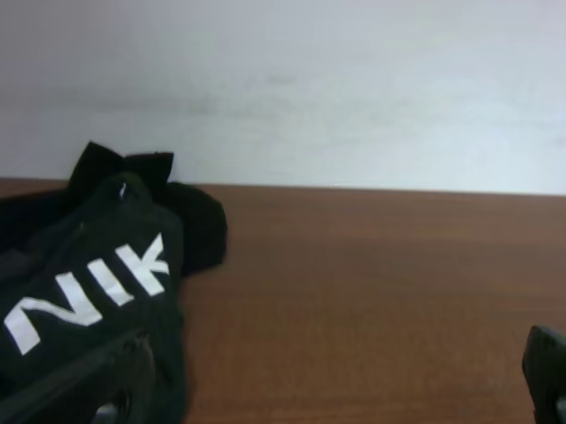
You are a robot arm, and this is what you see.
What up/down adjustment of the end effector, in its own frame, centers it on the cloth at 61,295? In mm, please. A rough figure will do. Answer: down 154
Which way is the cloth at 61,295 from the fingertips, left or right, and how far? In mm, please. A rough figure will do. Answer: left 262
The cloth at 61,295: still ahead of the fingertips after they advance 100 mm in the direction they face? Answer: Yes
